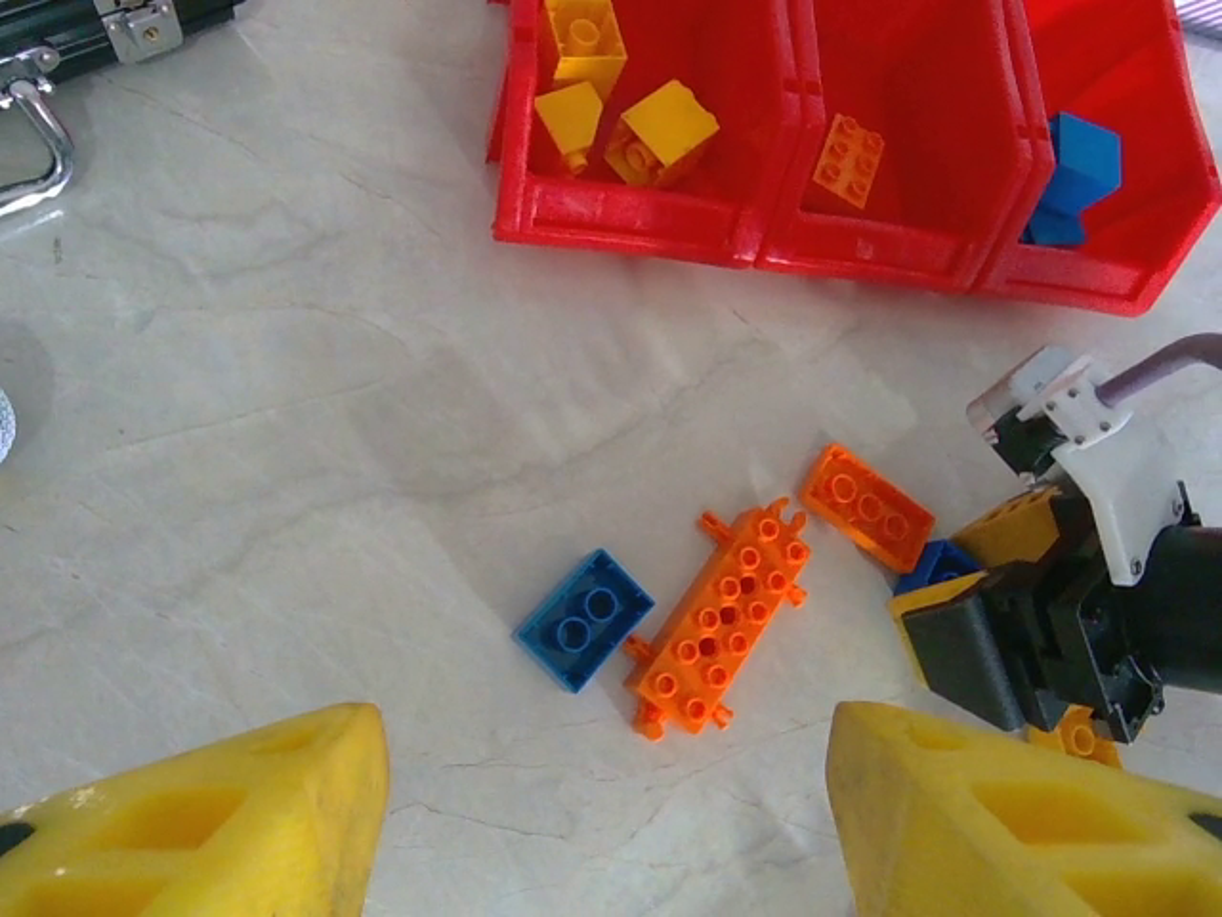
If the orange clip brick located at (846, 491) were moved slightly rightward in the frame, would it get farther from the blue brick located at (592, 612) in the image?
Yes.
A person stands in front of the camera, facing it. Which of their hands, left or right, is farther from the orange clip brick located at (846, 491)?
Right.
